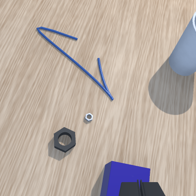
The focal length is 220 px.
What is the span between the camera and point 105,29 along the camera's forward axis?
0.359 metres

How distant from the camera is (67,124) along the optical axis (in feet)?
0.942

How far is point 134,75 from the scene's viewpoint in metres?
0.333

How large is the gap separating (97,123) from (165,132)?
99 millimetres

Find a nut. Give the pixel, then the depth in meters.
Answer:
(63, 132), 0.270 meters

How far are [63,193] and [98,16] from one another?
27.7 cm

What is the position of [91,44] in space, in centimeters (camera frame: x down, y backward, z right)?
(-8.4, -34.3, -1.0)

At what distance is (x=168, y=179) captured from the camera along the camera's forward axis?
27.9 centimetres

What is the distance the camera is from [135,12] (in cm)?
38.7

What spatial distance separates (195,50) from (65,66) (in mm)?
184

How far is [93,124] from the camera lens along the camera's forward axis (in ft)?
0.960

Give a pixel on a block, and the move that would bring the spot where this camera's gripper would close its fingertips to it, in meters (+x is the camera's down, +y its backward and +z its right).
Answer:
(120, 175), offset (0.043, -0.142, 0.007)

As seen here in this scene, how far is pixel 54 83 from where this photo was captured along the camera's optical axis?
0.307m

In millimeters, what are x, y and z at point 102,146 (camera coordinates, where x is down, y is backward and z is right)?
(64, -282, 6)

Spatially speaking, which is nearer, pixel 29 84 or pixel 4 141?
pixel 4 141

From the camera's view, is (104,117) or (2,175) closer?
(2,175)

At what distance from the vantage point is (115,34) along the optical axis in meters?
0.360

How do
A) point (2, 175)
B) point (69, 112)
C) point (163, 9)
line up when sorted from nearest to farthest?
point (2, 175), point (69, 112), point (163, 9)

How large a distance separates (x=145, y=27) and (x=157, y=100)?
0.140 metres
